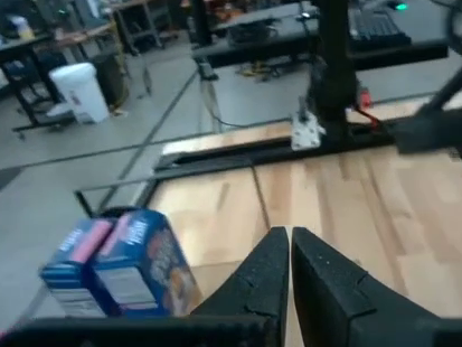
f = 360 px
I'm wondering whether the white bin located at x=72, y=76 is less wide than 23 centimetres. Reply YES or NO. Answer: NO.
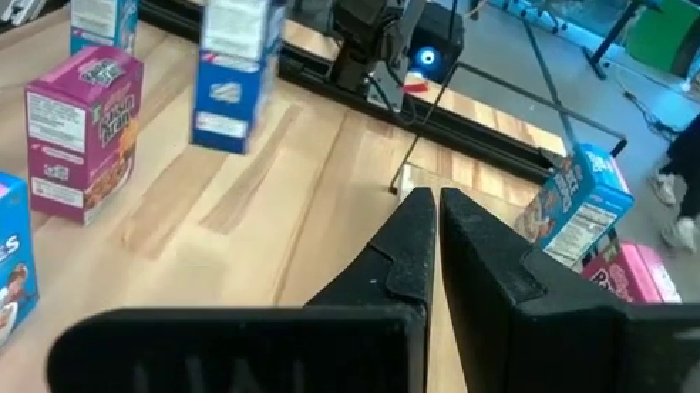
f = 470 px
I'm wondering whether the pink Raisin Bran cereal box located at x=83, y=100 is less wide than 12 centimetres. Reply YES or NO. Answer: YES.
